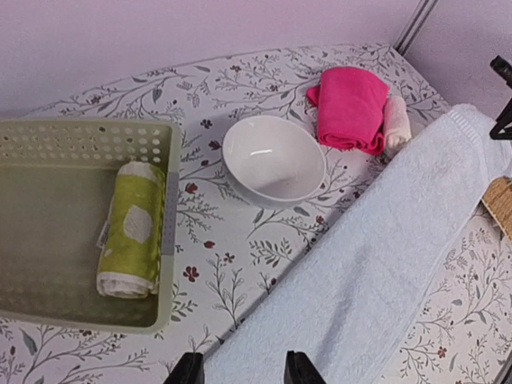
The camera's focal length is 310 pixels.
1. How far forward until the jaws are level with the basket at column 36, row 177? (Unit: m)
0.247m.
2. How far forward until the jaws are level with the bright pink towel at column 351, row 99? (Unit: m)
0.410m.
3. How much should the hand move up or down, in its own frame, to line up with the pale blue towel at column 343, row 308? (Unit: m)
Down: 0.161m.
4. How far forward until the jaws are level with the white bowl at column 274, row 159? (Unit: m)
0.308m.
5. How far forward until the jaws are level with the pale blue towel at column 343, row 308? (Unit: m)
0.190m.
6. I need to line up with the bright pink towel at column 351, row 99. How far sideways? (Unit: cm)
Right: 16.7cm.
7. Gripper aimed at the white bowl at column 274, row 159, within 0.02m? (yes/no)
No.
